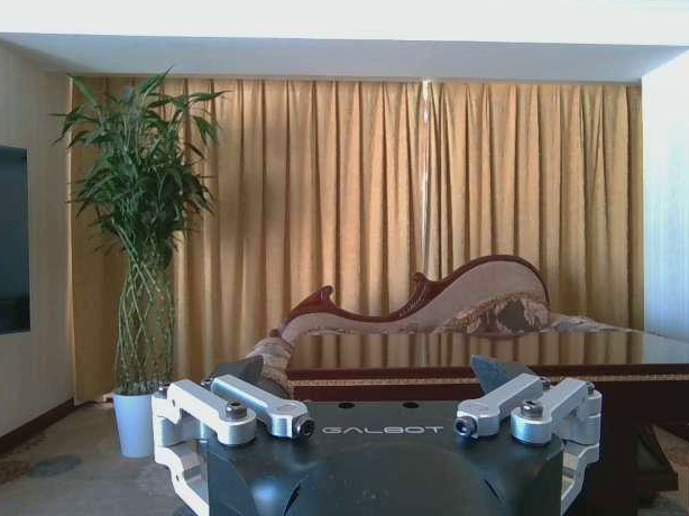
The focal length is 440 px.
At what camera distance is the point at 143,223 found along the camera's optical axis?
2428 millimetres

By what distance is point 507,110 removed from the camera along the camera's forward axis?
10.908 feet

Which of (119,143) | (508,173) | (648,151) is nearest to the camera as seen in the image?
(119,143)

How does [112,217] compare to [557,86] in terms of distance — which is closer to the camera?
[112,217]

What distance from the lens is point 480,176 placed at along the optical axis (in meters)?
3.312

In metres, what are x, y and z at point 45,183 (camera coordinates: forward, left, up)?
(2.854, 1.936, 0.484)

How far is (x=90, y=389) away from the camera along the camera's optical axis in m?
3.136

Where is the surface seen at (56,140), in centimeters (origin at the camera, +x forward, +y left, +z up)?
(270.8, 176.7, 72.1)

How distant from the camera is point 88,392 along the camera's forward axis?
10.273ft

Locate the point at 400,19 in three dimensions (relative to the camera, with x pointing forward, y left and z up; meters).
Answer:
(2.415, -0.303, 1.304)

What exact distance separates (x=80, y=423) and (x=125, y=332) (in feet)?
3.262

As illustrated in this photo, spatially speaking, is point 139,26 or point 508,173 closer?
point 139,26

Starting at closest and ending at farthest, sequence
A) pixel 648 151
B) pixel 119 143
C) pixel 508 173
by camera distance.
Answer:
1. pixel 119 143
2. pixel 648 151
3. pixel 508 173

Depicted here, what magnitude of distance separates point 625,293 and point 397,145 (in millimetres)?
2051

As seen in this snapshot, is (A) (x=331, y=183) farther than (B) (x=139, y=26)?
Yes

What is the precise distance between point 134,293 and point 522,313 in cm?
214.3

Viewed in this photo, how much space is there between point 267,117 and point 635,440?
2.838 metres

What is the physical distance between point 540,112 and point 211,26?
2.405 m

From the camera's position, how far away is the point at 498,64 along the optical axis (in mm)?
2770

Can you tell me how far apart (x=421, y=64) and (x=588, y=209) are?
1.724 meters

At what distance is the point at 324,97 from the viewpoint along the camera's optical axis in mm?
3231

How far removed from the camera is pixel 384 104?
324.3cm

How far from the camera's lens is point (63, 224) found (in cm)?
304.2
